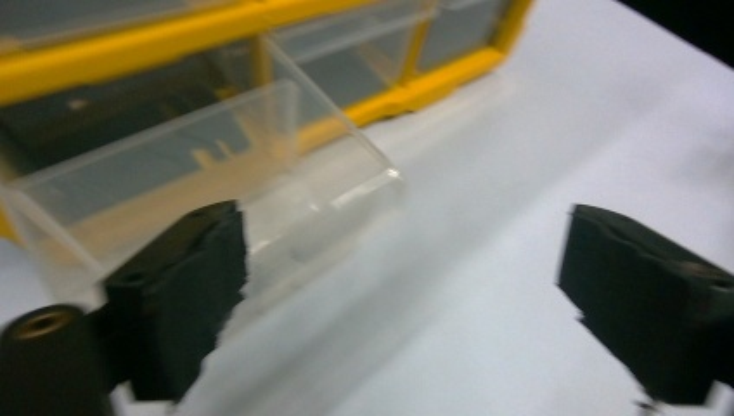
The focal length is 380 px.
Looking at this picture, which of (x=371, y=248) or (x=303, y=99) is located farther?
(x=371, y=248)

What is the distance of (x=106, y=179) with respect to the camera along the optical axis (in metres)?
0.147

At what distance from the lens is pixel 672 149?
356 mm

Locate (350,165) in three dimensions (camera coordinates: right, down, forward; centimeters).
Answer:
(-0.7, -1.9, 16.5)

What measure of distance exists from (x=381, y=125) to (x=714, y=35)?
0.537m

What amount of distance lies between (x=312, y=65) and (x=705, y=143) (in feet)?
1.315

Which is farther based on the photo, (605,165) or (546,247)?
(605,165)

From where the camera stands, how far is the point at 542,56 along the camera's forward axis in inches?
16.01

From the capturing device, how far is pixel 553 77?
38.9 centimetres

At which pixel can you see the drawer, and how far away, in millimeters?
(215, 174), 194 millimeters

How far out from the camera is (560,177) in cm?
31.1

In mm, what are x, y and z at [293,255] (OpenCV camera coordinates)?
(-25, 16, 130)

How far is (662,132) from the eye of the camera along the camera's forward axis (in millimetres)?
369

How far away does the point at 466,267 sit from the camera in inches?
9.82

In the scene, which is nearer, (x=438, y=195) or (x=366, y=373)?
(x=366, y=373)

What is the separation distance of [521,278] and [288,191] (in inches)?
6.62

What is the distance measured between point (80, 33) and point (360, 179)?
0.115 metres

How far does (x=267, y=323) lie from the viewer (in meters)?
0.207
